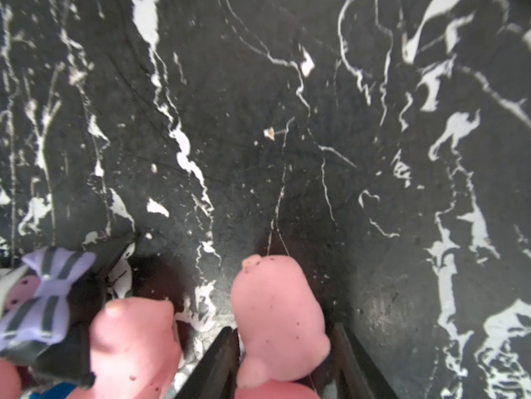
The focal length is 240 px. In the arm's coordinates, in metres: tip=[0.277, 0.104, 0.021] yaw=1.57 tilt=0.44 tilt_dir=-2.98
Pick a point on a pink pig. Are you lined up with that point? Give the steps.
Pink pig: pixel (274, 303)
Where the gripper would land: (288, 337)
Offset right in the image ~ -0.004 m
Offset up in the image ~ 0.018 m
Image right, in the arm's axes = (cos(yaw), sin(yaw)) = (cos(1.57), sin(1.57)) = (0.001, 1.000)
Image up, in the arm's axes = (-sin(yaw), cos(yaw)) = (-1.000, 0.001)
Move = offset right * image right + offset up * image up = -0.004 * (0.001, 1.000) + 0.018 * (-1.000, 0.001) = (-0.018, -0.004) m
Goal = tip + move = (0.277, 0.104) + (-0.018, -0.004) = (0.259, 0.100) m
Length of the move = sqrt((-0.018)**2 + (-0.004)**2) = 0.018 m
Lined up (within 0.02 m)? 0.018 < 0.02, so yes
